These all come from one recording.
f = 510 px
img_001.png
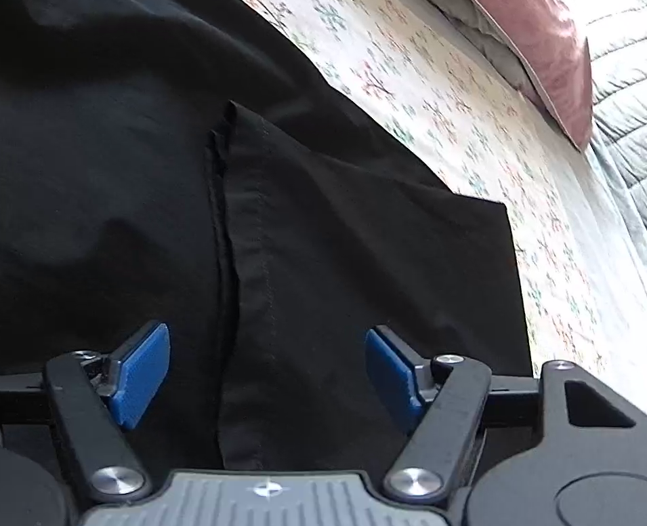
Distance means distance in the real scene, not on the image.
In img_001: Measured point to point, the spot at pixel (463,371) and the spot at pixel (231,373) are 94 millimetres apart.
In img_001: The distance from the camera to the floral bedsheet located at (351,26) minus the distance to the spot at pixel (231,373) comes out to 244 millimetres.
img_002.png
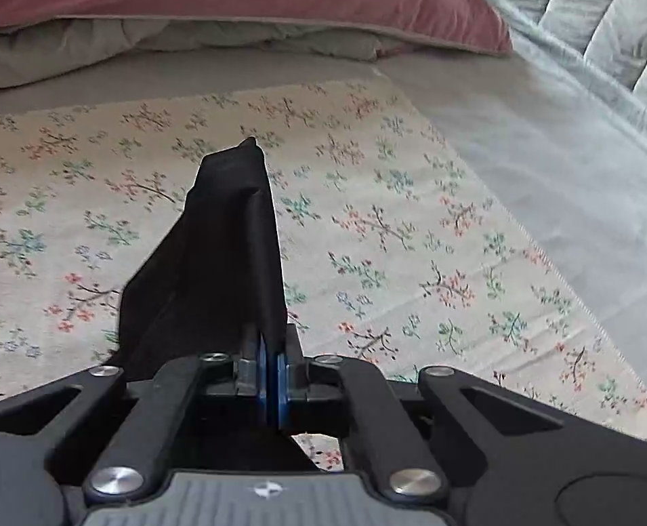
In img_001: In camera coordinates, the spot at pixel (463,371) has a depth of 97 millimetres.
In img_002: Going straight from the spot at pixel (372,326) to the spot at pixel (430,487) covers 329 millimetres.
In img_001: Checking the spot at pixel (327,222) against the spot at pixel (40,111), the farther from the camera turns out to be the spot at pixel (327,222).
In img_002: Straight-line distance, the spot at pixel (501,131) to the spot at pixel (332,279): 396 millimetres.
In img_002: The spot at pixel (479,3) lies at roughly 787 millimetres from the camera.
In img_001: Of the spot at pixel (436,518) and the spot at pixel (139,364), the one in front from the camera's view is the spot at pixel (436,518).
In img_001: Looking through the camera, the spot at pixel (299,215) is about 221 millimetres away.
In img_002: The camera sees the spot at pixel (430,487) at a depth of 63 millimetres.
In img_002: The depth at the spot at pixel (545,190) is 594 millimetres.
